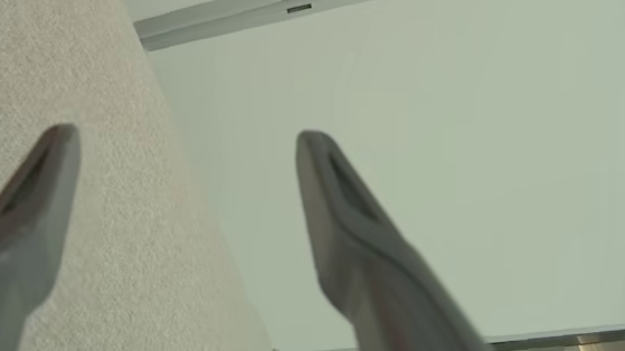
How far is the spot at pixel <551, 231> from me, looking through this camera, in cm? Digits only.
115.4
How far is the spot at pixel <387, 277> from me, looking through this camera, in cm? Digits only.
7.9
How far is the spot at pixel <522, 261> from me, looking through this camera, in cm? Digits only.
121.4
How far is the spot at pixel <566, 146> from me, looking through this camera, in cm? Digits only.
100.2
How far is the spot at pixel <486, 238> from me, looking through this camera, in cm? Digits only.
115.6
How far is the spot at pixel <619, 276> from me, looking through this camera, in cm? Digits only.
127.7
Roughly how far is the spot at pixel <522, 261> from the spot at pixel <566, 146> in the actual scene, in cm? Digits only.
29.9
